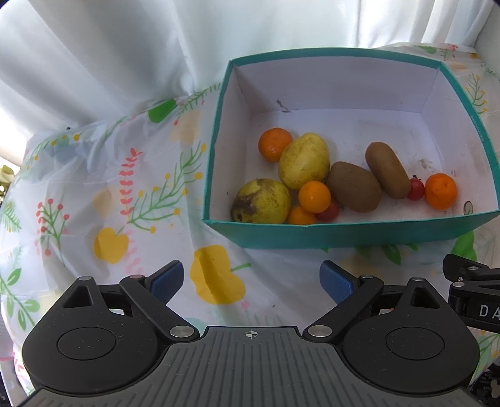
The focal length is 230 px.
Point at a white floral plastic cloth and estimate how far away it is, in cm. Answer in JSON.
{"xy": [103, 201], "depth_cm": 34.4}
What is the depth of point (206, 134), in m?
0.34
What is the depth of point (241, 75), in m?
0.27
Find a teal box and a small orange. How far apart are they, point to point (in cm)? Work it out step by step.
Teal box: pixel (353, 96), depth: about 28.3 cm
Small orange: pixel (273, 140), depth: about 27.7 cm
Offset across the image: about 14.0 cm
Depth offset = 28.3 - 27.7 = 0.6 cm
Distance = sqrt(offset across the image^2 + depth offset^2) = sqrt(14.0^2 + 0.6^2) = 14.0 cm
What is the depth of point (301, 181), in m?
0.24
